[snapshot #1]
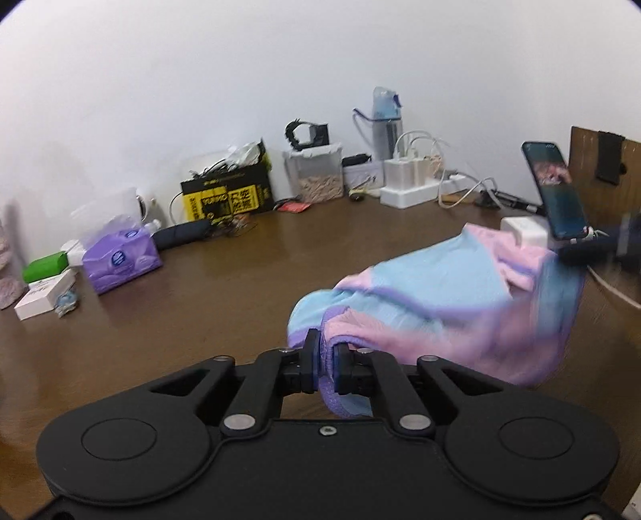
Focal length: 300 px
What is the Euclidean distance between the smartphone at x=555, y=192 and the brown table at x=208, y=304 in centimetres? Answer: Going straight from the smartphone at x=555, y=192 to the brown table at x=208, y=304 covers 46.2 centimeters.
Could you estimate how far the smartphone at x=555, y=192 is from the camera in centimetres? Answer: The estimated depth of the smartphone at x=555, y=192 from the camera is 31.1 centimeters.
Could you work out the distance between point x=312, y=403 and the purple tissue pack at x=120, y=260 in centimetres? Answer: Point x=312, y=403 and the purple tissue pack at x=120, y=260 sit about 38.0 centimeters from each other.
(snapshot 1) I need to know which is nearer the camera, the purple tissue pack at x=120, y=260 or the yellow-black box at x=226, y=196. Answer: Depth-wise, of the purple tissue pack at x=120, y=260 and the yellow-black box at x=226, y=196, the nearer is the purple tissue pack.
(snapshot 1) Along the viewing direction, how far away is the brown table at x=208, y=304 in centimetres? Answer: The depth at the brown table at x=208, y=304 is 29.9 centimeters.
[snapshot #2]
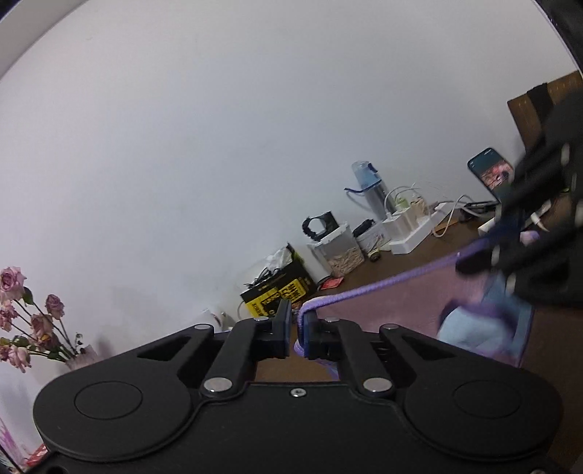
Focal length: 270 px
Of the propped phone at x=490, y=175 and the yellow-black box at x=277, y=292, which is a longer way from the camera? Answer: Of the propped phone at x=490, y=175 and the yellow-black box at x=277, y=292, the more distant from the viewpoint is the yellow-black box.
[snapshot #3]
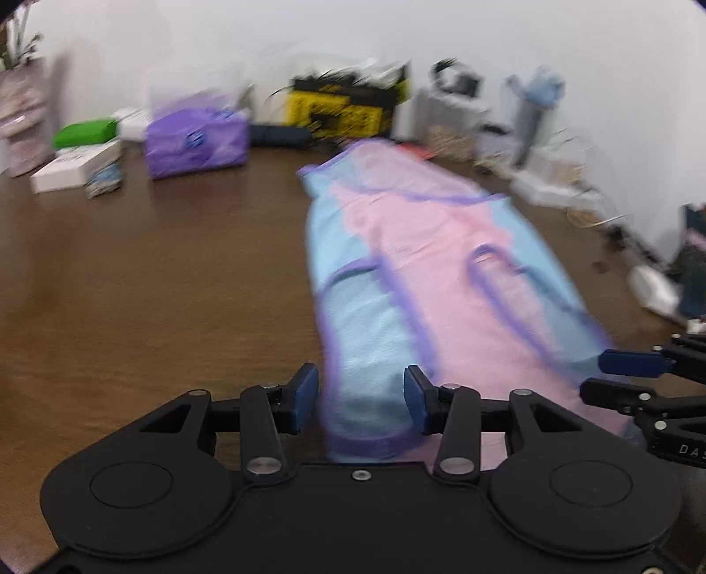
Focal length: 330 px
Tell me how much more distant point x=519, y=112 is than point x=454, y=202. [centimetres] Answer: How much farther point x=519, y=112 is than point x=454, y=202 from the camera: 20.3 centimeters.
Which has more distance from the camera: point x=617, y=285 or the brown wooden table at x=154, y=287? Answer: Measured from the camera, the farther of the brown wooden table at x=154, y=287 and point x=617, y=285 is point x=617, y=285.
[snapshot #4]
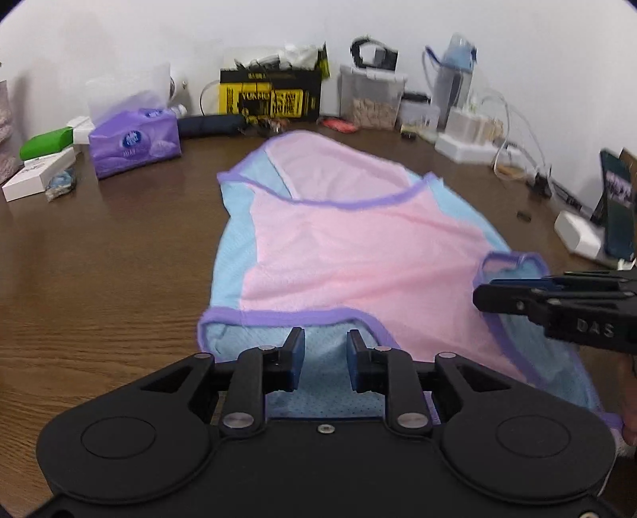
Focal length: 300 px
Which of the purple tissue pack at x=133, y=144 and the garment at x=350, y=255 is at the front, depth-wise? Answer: Of the purple tissue pack at x=133, y=144 and the garment at x=350, y=255, the one in front from the camera's view is the garment.
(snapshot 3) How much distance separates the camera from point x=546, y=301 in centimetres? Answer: Point x=546, y=301 has a depth from the camera of 24.7 centimeters.
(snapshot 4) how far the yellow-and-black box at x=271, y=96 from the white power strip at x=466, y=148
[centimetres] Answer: The actual distance between the yellow-and-black box at x=271, y=96 and the white power strip at x=466, y=148 is close to 34.9 centimeters.
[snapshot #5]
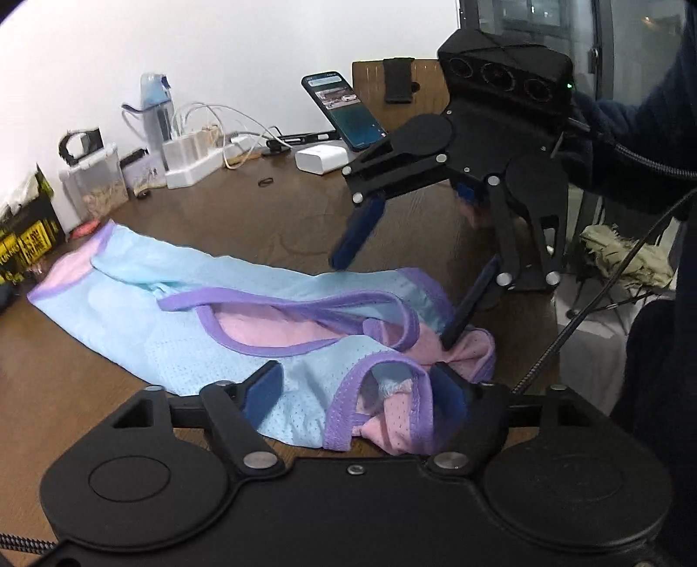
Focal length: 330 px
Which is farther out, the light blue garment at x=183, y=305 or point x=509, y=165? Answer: Given the light blue garment at x=183, y=305 and point x=509, y=165, the farther one from the lens is the light blue garment at x=183, y=305.
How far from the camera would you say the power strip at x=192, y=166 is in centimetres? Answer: The power strip at x=192, y=166 appears at a camera distance of 45.9 centimeters.
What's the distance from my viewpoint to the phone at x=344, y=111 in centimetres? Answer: Measured from the camera, the phone at x=344, y=111 is 39.1 centimeters away.
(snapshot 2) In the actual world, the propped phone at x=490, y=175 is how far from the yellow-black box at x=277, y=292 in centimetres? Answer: A string stretched from the propped phone at x=490, y=175 to the yellow-black box at x=277, y=292 would measure 56.3 centimeters.
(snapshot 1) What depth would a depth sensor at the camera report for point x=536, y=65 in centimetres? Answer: In camera coordinates, point x=536, y=65 has a depth of 68.4 centimeters.
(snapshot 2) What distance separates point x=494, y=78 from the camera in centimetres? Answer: The distance from the camera to point x=494, y=78 comes out to 79.9 centimeters.
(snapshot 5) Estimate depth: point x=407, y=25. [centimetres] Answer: The photo places point x=407, y=25 at a depth of 80.3 centimeters.
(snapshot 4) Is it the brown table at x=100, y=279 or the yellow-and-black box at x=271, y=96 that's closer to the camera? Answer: For the brown table at x=100, y=279 versus the yellow-and-black box at x=271, y=96, closer to the camera is the brown table.
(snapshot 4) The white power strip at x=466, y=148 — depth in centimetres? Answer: The white power strip at x=466, y=148 is at a depth of 42.8 centimeters.
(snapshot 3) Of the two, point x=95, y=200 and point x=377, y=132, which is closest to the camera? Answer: Looking at point x=95, y=200 and point x=377, y=132, the camera sits closer to point x=95, y=200.
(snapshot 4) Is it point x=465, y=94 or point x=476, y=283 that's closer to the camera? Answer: Looking at point x=465, y=94 and point x=476, y=283, the camera sits closer to point x=476, y=283.
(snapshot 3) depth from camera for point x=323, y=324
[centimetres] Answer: The distance between the lens and point x=323, y=324 is 19.3 centimeters.
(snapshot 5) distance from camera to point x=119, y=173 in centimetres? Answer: Judging by eye, point x=119, y=173 is 43.2 centimeters from the camera.
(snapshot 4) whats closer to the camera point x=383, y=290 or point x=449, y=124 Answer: Of point x=383, y=290 and point x=449, y=124, nearest the camera position is point x=383, y=290.
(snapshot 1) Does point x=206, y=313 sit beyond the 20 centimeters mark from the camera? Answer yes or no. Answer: yes
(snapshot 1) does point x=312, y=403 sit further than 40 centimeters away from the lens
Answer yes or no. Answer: no
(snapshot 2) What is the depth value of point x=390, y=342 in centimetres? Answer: Looking through the camera, point x=390, y=342 is about 8.0 centimeters away.
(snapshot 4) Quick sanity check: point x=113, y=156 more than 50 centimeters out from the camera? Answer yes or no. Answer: no
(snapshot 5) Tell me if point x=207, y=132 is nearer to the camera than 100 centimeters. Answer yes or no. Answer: yes
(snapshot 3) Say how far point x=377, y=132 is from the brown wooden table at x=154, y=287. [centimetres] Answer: The actual distance between point x=377, y=132 and the brown wooden table at x=154, y=287 is close to 45.1 centimeters.
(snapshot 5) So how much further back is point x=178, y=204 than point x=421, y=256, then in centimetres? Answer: Relative to the camera, point x=178, y=204 is deeper than point x=421, y=256 by 16.8 centimeters.
